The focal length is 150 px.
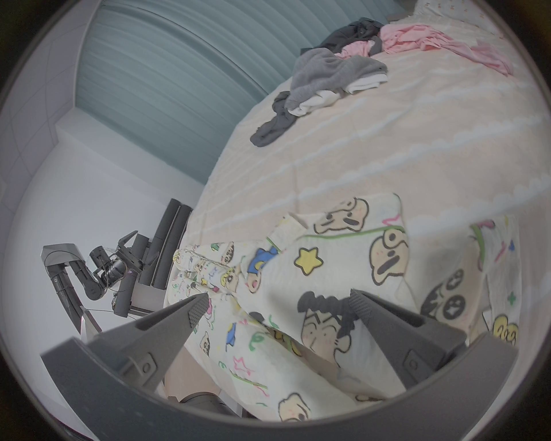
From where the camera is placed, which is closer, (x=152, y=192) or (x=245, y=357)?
(x=245, y=357)

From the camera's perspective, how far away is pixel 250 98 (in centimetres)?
116.7

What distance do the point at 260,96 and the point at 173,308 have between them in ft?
5.363

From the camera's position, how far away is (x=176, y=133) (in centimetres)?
147.2

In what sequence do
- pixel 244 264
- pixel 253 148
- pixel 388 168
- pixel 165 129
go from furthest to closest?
1. pixel 165 129
2. pixel 253 148
3. pixel 244 264
4. pixel 388 168

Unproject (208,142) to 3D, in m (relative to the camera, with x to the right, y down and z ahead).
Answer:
(-0.840, -0.982, 1.643)

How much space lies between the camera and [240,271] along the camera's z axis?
0.541 ft

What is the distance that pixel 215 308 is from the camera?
178 millimetres

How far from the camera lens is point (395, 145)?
0.126 metres

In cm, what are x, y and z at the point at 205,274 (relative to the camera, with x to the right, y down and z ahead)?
(-12.7, 9.7, 24.9)

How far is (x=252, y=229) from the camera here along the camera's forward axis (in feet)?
0.815

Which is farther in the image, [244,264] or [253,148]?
[253,148]

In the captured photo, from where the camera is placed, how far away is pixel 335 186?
16.7 centimetres

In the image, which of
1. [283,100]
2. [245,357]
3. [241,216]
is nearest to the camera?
[245,357]

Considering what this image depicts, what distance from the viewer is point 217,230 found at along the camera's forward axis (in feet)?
1.184

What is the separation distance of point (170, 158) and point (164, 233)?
106.4 cm

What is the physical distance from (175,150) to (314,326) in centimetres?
234.4

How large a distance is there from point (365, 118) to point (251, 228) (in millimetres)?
254

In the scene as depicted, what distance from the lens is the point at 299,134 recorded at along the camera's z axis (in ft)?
0.933

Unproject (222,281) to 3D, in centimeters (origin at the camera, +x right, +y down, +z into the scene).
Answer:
(-6.8, 7.8, 17.9)

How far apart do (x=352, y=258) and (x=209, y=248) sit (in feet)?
0.979

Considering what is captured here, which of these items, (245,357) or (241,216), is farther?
(241,216)

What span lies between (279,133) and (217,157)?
71.70 inches
